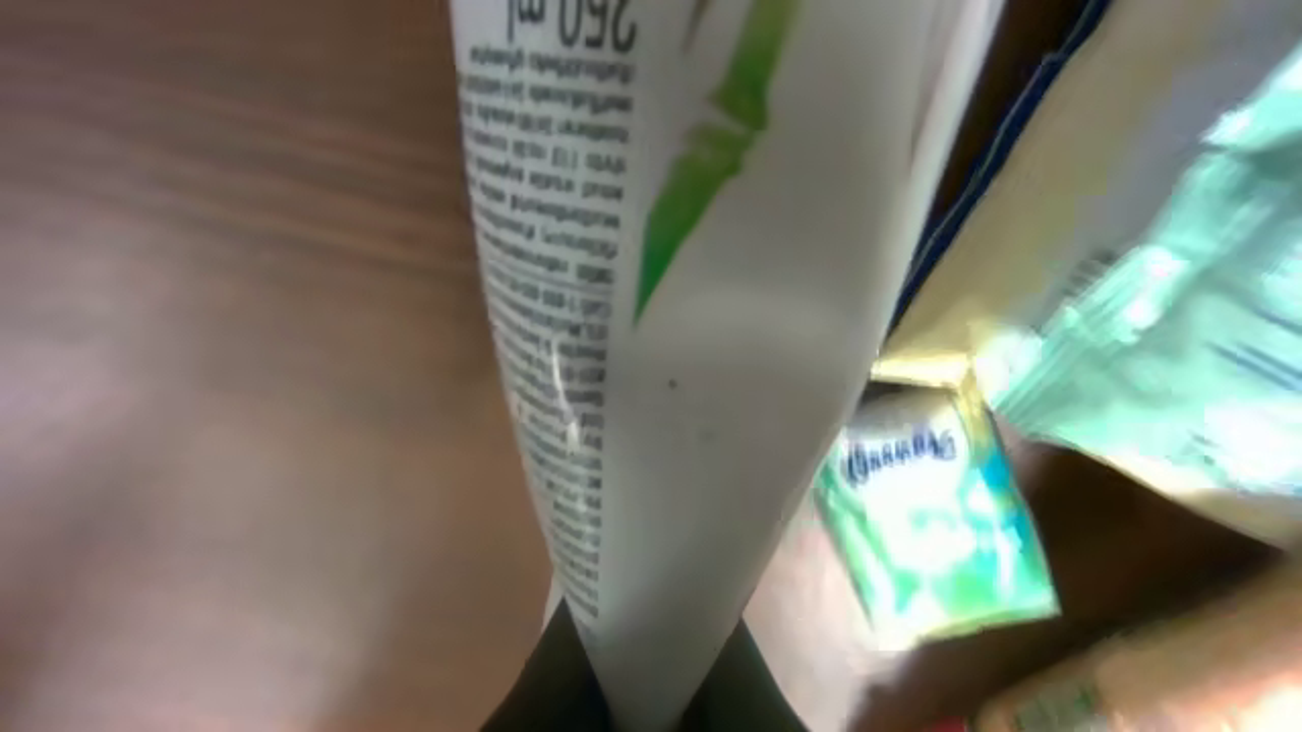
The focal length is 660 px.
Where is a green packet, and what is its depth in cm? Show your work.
Pixel: (916, 491)
Endpoints: (843, 557), (1014, 486)
Size in pixels = √((1014 − 843)² + (557 − 486)²) = 185 px
Physical size ≈ 5.1 cm
Distance from the camera = focal length × physical size ÷ size in pixels = 660 × 5.1 ÷ 185 = 18.2 cm
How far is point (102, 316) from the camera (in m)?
0.22
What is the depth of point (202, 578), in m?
0.27
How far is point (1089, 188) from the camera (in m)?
0.13
